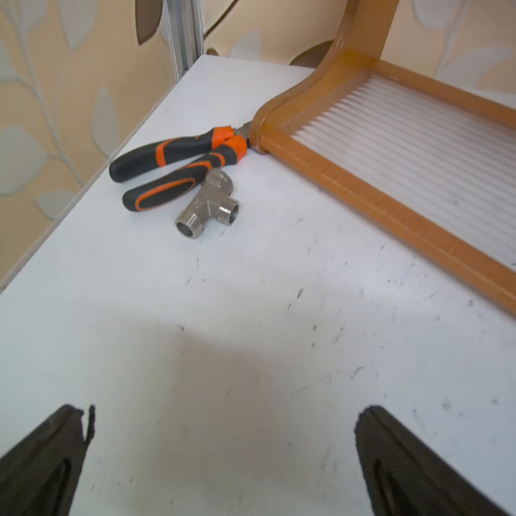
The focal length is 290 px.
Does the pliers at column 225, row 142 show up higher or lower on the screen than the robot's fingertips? Higher.
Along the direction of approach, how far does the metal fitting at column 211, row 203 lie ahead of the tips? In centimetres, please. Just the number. 15.4
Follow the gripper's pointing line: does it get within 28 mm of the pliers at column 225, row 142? No.
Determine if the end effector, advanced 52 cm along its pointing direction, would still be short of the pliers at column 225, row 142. No.
